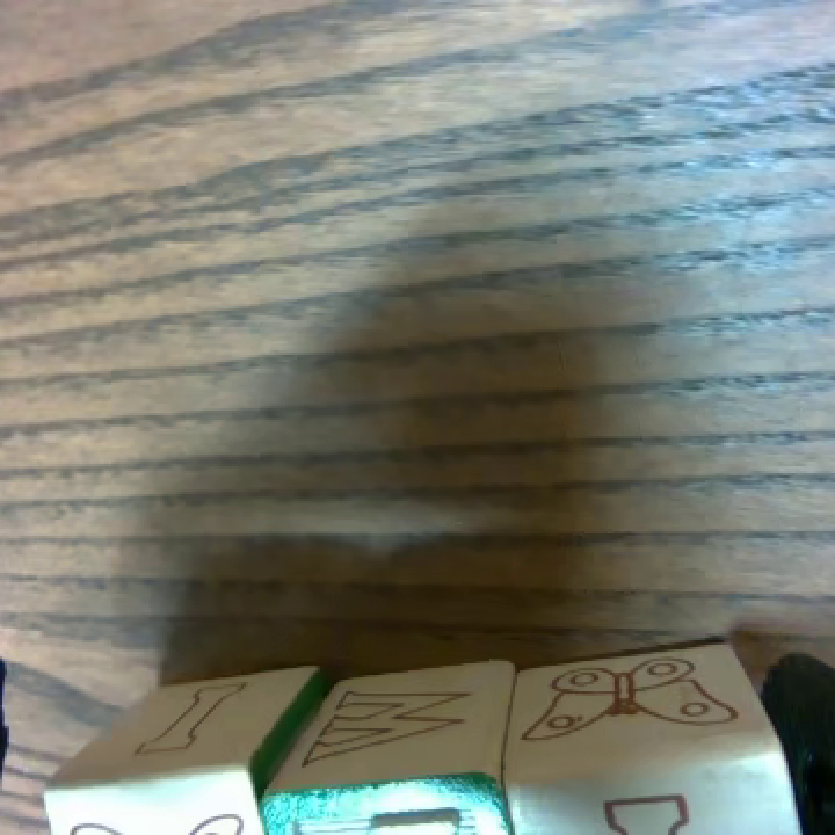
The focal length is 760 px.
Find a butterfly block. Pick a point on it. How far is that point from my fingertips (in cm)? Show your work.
Where the fingertips would meet: pixel (400, 690), depth: about 9.5 cm
Butterfly block: pixel (643, 743), depth: about 7.9 cm
Ahead = object depth - fingertip depth = 7.9 - 9.5 = -1.6 cm
Right of the fingertips: about 2.6 cm
Down from the fingertips: about 0.0 cm
Straight-line distance = sqrt(ahead^2 + right^2 + down^2) = sqrt((-1.6)^2 + 2.6^2 + 0.0^2) = 3.1 cm
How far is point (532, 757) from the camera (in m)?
0.08
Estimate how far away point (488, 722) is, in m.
0.09
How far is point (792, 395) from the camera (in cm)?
10.2
